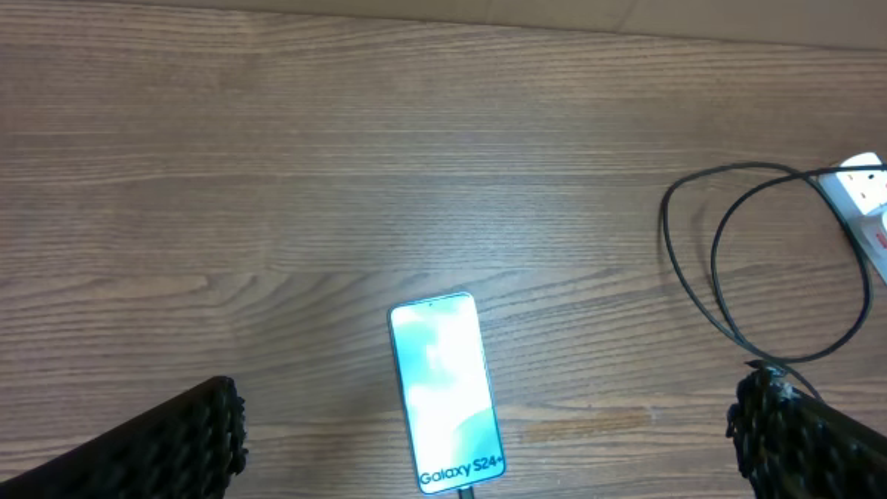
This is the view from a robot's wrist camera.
Q: How far across, left or right, is the phone seen at (436, 326) from the jaws in centimeters? Round it.
A: 3 cm left.
Q: Could you estimate how far the phone seen at (436, 326) is from the camera in centimeters? Round it.
A: 42 cm.
